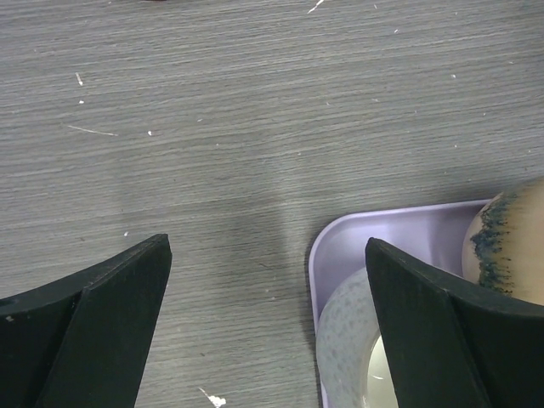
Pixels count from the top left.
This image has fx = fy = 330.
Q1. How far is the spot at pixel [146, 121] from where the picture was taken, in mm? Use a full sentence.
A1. Relative to the camera, the spot at pixel [146, 121] sits at a depth of 236 mm.

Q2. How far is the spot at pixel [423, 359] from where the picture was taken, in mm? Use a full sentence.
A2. Relative to the camera, the spot at pixel [423, 359] sits at a depth of 93 mm.

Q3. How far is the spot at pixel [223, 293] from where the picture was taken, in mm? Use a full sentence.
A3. Relative to the camera, the spot at pixel [223, 293] sits at a depth of 224 mm.

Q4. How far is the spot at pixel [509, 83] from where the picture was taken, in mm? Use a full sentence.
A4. Relative to the camera, the spot at pixel [509, 83] sits at a depth of 241 mm.

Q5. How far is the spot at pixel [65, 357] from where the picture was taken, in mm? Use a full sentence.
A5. Relative to the camera, the spot at pixel [65, 357] sits at a depth of 74 mm.

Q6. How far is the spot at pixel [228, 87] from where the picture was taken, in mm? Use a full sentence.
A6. Relative to the camera, the spot at pixel [228, 87] sits at a depth of 239 mm.

